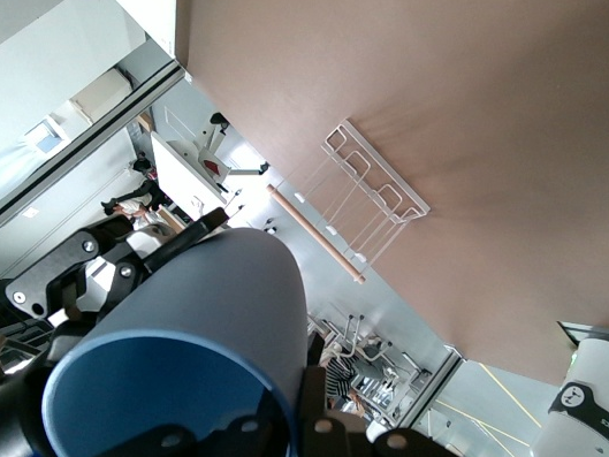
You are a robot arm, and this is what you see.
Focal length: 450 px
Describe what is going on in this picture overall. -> A tilted view shows a gripper with a blue-grey cup close to the camera, above a plain brownish surface. A white wire rack and a wooden rod are at the edge of that surface, and part of a white robot arm shows at the right. Behind them is a room with people, a white table and other equipment.
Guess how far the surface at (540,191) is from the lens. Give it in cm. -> About 56.6 cm.
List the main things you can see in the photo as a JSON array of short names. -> ["blue-grey cup", "black gripper parts", "white wire rack", "wooden rod", "brownish surface", "white robot arm", "white table", "chair", "people"]
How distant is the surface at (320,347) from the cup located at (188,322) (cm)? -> About 13.8 cm.
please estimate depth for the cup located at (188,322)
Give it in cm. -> About 12.2 cm.
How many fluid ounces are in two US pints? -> Two US pints is 32 US fluid ounces.
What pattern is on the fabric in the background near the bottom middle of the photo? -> It has black and white stripes.
